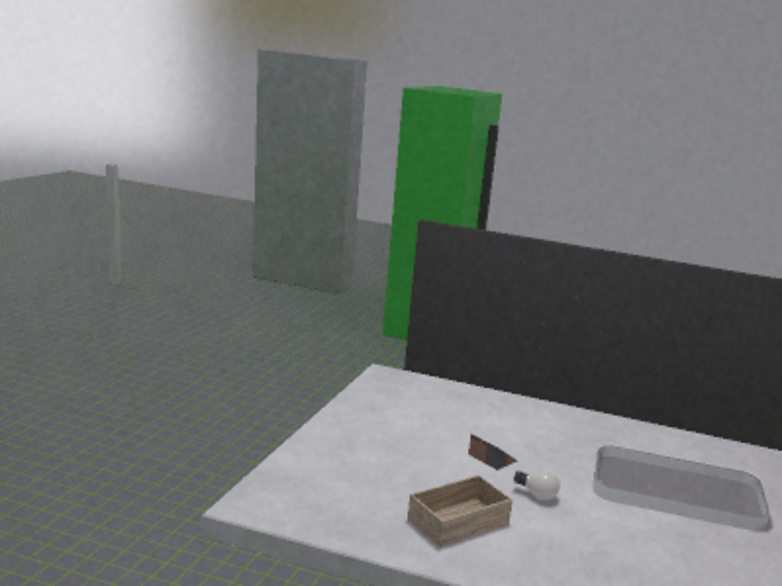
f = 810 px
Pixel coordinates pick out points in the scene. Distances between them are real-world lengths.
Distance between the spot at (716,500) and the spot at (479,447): 30.5 centimetres
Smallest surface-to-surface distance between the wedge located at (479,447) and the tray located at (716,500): 10.0 centimetres
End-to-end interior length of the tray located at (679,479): 20.4 centimetres
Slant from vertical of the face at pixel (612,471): 89 degrees
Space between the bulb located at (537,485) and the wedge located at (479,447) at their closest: 4.2 centimetres
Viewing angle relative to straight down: 73 degrees
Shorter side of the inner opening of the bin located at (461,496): 5.6 centimetres
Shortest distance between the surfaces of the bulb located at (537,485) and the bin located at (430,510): 4.9 centimetres
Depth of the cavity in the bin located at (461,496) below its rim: 3.0 centimetres
